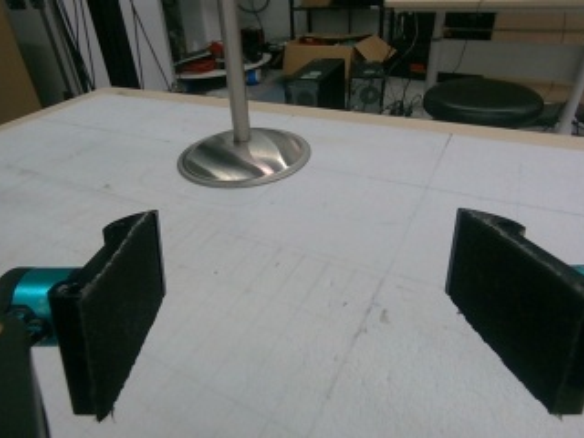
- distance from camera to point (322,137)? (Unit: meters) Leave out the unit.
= 0.475
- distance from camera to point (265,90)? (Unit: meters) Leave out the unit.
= 2.852
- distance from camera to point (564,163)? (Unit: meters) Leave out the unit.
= 0.393
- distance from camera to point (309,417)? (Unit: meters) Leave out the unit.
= 0.194
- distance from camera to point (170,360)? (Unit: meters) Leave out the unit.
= 0.222
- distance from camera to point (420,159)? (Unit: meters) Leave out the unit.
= 0.413
